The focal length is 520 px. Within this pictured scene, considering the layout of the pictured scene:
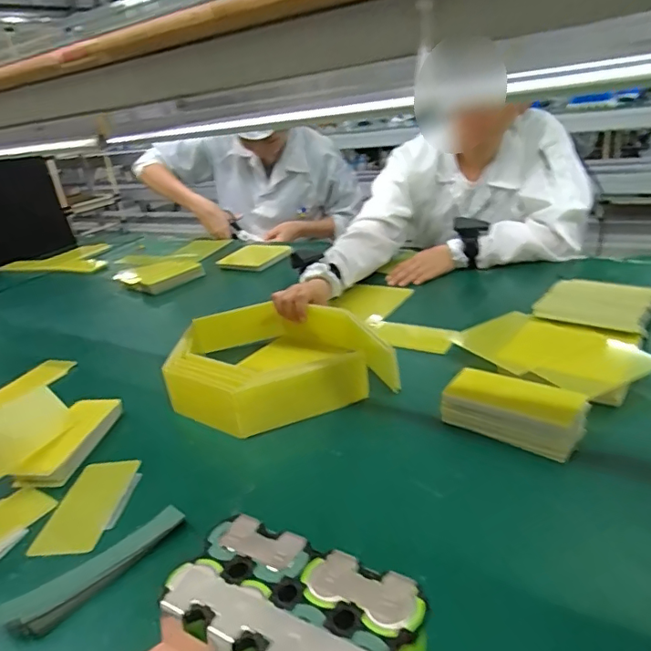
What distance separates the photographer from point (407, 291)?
3.359ft

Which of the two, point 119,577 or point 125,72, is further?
point 125,72

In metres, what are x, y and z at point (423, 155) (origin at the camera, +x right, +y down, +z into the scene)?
(0.214, -0.370, 1.128)

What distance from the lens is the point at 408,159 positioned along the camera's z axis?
3.675ft

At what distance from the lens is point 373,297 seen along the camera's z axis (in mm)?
1033

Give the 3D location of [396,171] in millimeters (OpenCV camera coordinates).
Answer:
(155, -336, 1134)

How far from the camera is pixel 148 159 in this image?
1639 mm

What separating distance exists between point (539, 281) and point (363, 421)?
21.47 inches

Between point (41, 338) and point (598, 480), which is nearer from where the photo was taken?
point (598, 480)

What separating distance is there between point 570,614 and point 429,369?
0.390 meters

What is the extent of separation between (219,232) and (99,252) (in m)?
0.397

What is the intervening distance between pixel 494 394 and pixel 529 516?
0.143 meters

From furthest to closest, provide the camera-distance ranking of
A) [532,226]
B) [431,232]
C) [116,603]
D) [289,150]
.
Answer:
1. [289,150]
2. [431,232]
3. [532,226]
4. [116,603]

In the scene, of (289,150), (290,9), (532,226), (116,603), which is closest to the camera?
(290,9)

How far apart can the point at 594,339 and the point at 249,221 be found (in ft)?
4.098

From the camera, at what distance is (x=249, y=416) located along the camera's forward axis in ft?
2.160

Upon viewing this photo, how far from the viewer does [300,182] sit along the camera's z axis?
162.1 centimetres

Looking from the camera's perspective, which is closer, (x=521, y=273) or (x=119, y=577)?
(x=119, y=577)

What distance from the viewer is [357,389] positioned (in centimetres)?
67.8

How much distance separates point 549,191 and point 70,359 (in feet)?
3.221

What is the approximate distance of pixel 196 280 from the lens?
1.301 metres

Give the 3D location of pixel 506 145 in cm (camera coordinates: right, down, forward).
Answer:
(38.9, -38.7, 111.4)

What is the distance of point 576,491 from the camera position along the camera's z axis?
0.513 metres
